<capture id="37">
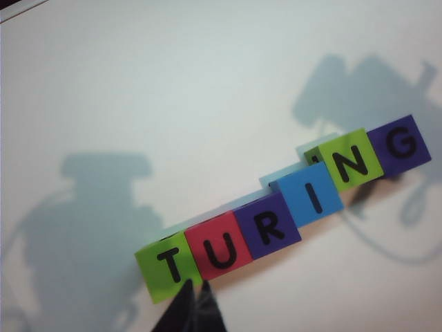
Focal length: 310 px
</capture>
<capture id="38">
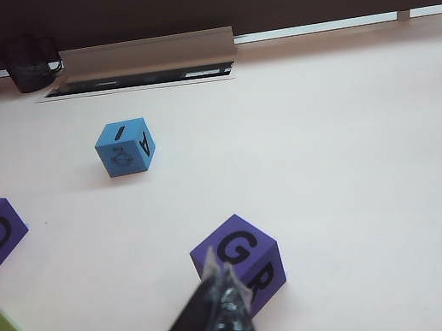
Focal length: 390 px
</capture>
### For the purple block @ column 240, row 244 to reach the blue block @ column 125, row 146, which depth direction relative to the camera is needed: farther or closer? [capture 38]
farther

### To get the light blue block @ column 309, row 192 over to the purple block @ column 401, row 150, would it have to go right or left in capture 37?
right

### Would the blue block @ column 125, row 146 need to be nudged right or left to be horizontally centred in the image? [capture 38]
right

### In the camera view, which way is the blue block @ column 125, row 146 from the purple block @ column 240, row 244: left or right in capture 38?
left

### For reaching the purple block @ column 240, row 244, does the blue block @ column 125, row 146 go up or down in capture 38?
down

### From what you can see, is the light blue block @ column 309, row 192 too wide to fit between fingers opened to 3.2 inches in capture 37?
No

